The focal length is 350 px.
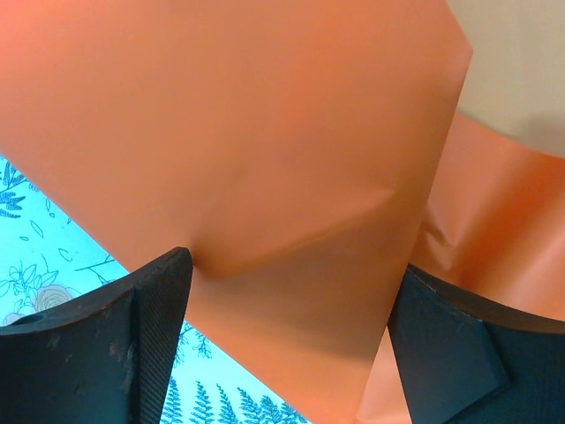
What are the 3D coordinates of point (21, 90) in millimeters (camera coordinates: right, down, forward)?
(-125, -59, 166)

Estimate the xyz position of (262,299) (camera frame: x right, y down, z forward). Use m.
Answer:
(-0.007, 0.039, 0.155)

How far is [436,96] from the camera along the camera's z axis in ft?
0.439

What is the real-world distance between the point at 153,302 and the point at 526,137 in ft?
0.478

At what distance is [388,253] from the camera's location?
13.8 cm

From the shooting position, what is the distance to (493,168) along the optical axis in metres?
0.130

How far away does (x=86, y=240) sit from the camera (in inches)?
7.89

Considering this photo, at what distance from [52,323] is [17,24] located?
6.37 inches

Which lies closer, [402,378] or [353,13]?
[402,378]

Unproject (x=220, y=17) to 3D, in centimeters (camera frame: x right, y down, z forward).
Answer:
(-2.5, -8.2, 14.4)

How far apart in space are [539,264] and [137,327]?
0.463ft

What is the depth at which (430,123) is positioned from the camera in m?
0.135

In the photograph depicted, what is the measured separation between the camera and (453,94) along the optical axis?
13.3cm

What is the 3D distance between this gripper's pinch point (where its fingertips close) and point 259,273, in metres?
0.013

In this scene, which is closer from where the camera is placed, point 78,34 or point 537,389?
point 537,389

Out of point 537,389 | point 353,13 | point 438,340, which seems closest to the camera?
point 537,389

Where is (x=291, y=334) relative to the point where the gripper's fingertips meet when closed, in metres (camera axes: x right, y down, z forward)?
(0.004, 0.036, 0.006)

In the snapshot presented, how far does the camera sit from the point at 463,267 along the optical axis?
0.460ft

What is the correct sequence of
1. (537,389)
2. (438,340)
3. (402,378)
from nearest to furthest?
(537,389) < (438,340) < (402,378)

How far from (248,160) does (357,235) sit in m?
0.056

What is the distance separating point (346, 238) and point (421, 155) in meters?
0.044

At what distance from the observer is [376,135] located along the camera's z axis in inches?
5.46

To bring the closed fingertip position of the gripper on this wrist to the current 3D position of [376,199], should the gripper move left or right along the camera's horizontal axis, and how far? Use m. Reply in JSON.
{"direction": "right", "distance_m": 0.038}

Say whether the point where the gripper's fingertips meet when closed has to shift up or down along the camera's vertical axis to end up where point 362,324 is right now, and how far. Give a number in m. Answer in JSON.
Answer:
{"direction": "down", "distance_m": 0.028}

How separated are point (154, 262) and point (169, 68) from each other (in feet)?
0.284

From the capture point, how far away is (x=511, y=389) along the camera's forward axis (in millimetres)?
61

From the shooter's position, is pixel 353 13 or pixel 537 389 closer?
pixel 537 389
